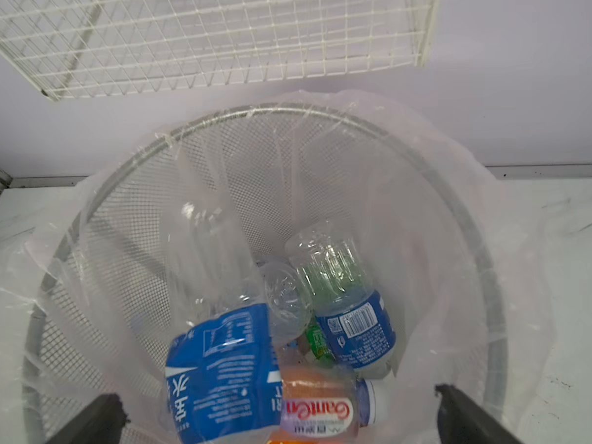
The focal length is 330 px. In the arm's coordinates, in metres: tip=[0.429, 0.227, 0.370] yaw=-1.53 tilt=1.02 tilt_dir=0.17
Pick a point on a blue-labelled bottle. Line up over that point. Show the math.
Blue-labelled bottle: at (222, 382)
Spot straight below the gripper: (322, 423)
Error right in the image ≈ -0.056 m
Error up in the image ≈ 0.020 m
Image right, in the arm's axes = (cos(yaw), sin(yaw)) = (cos(-1.53), sin(-1.53)) = (0.041, -0.999)
Image up, in the arm's axes = (-sin(yaw), cos(yaw)) = (0.999, 0.041)
Move = error right * image right + error up * image up = -0.056 * (0.041, -0.999) + 0.020 * (0.999, 0.041) = (0.018, 0.057) m
Target = tip + move = (0.429, 0.227) + (0.018, 0.057) = (0.447, 0.284) m
Distance to move = sqrt(0.018^2 + 0.057^2) = 0.060 m
Already lined up (within 0.02 m)? 0.060 >= 0.02, so no
